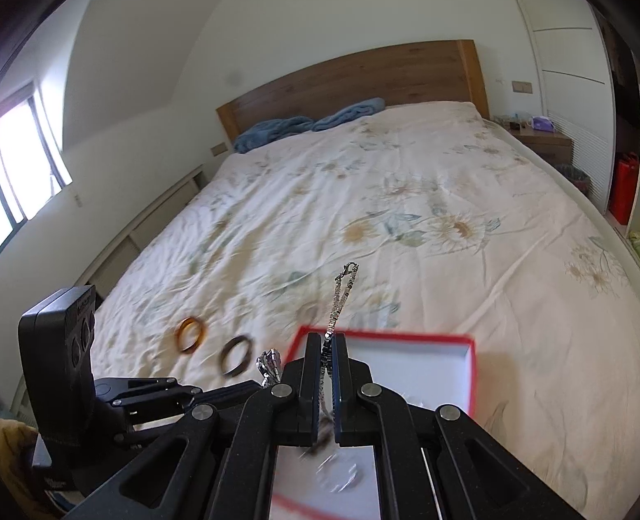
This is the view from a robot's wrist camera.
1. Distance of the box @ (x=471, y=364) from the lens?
approx. 202 mm
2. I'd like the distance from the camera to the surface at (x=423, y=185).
approx. 561 mm
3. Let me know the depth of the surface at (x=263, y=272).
approx. 494 mm
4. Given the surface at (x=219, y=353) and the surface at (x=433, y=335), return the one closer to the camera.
the surface at (x=433, y=335)
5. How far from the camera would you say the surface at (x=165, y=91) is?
approx. 1538 mm
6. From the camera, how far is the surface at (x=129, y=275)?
approx. 854 mm
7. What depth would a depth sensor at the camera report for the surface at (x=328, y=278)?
approx. 410 mm
